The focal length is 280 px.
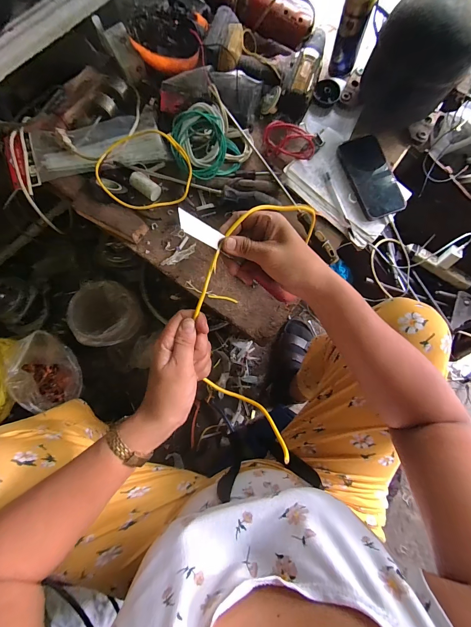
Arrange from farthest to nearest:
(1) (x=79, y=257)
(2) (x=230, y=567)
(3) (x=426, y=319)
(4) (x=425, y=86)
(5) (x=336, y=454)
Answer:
(1) (x=79, y=257)
(4) (x=425, y=86)
(5) (x=336, y=454)
(3) (x=426, y=319)
(2) (x=230, y=567)

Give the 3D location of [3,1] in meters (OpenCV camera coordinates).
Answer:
(-0.371, -0.500, 0.452)

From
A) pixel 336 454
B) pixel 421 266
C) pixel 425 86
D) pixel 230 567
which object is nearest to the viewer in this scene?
pixel 230 567

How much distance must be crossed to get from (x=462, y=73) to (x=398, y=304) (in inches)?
15.55

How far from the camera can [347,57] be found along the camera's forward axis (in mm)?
552

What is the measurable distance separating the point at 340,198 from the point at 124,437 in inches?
20.69

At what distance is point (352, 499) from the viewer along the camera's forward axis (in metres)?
0.423

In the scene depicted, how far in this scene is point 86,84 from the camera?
52.7 cm

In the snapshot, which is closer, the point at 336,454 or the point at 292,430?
the point at 336,454

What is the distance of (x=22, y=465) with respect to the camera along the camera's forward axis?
0.329 meters

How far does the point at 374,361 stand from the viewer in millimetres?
310

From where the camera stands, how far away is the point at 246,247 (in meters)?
0.299

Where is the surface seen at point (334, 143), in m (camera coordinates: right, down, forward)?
(0.191, -0.330, 0.548)

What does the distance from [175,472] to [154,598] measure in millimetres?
280

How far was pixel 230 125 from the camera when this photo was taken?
539mm

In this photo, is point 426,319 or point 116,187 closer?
point 426,319

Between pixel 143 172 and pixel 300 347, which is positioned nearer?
pixel 143 172

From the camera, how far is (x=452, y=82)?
45.8cm

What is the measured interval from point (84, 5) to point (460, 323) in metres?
1.042

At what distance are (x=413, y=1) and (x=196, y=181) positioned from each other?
1.371 feet

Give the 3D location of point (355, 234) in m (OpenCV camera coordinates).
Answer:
(0.225, -0.148, 0.529)

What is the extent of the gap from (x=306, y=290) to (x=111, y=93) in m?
0.545

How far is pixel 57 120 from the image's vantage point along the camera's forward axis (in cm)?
52.3
